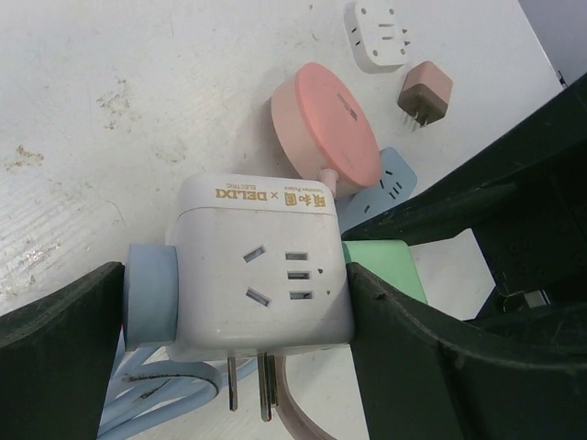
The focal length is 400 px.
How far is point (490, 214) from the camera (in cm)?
18.5
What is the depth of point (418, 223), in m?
0.172
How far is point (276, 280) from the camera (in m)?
0.122
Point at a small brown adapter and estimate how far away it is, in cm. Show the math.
Position in the image: (424, 96)
Edge pixels: (408, 114), (444, 74)
Size in the image = sqrt((444 - 408)**2 + (114 - 74)**2) = 54 px
True size ~ 5.0 cm
Depth = focal length * true size / size in the image = 400 * 5.0 / 54 = 37.0 cm
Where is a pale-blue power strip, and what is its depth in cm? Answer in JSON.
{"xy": [359, 206], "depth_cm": 31.5}
